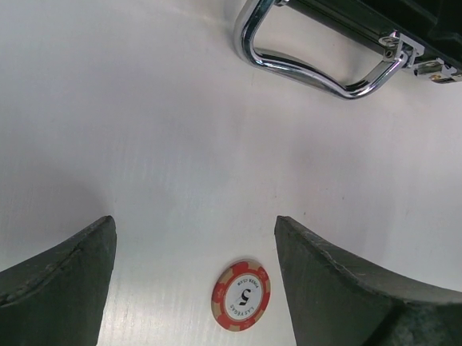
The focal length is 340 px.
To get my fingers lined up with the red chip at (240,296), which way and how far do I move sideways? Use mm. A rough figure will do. Right 25mm.
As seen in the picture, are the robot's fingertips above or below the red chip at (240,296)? Above.
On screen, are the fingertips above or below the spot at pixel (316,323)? Above.
